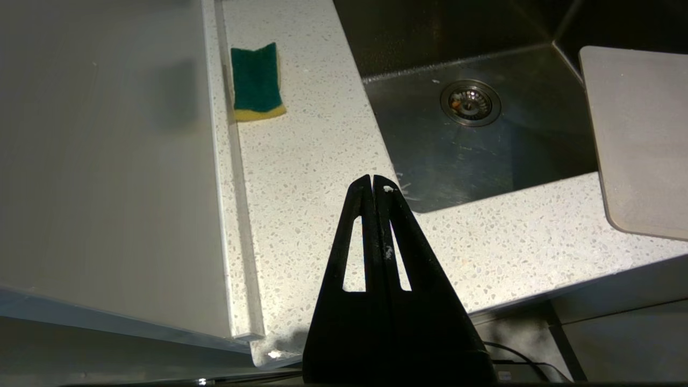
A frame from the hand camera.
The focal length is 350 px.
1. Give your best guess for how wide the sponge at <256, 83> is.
Around 5.2 cm.
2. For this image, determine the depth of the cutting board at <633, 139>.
Around 39.7 cm.
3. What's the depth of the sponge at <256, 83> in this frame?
Around 39.9 cm.
